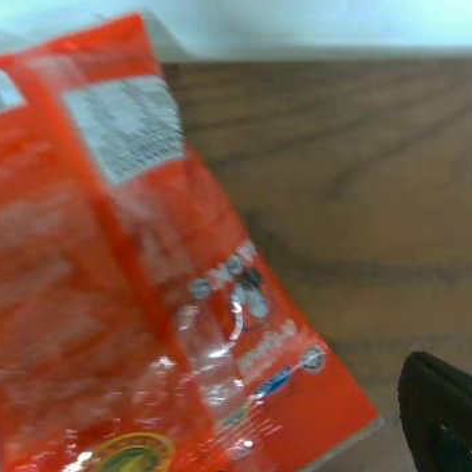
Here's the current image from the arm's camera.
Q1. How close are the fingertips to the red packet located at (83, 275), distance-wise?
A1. roughly 41mm

